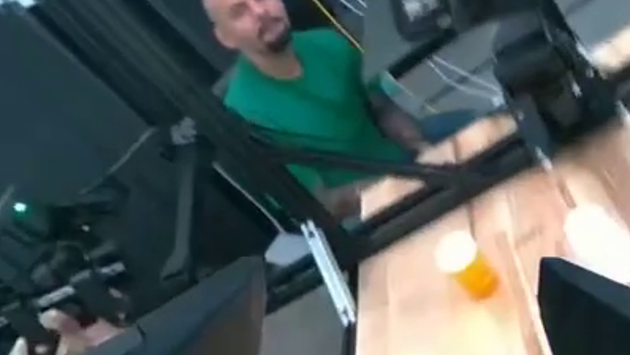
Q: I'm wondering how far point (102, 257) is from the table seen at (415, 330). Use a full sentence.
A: The estimated distance from point (102, 257) to the table seen at (415, 330) is 40.7 cm.
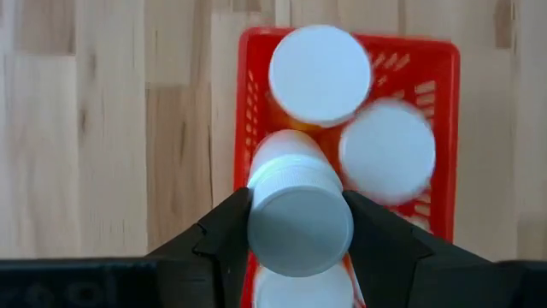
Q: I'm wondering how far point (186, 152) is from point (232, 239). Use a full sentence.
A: The estimated distance from point (186, 152) to point (232, 239) is 12.5 cm.
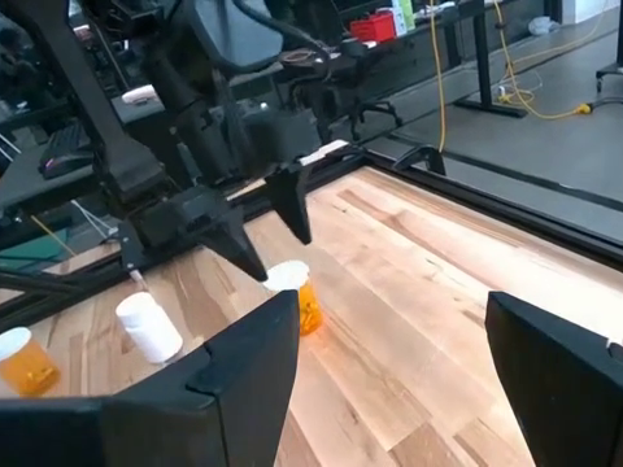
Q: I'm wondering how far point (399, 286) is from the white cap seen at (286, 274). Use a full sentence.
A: The estimated distance from point (399, 286) to the white cap seen at (286, 274) is 12.5 cm.
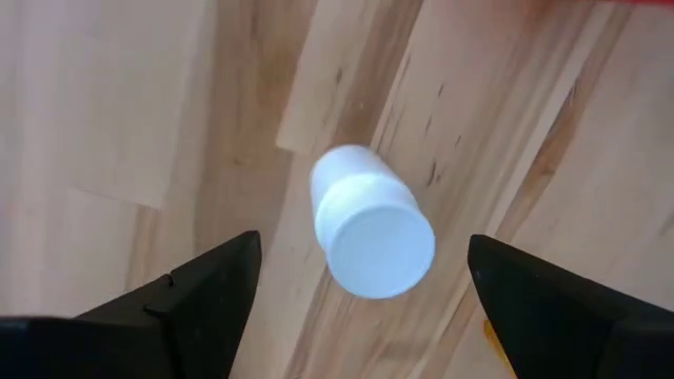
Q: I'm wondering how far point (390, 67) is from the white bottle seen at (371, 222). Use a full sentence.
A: The estimated distance from point (390, 67) to the white bottle seen at (371, 222) is 8.6 cm.
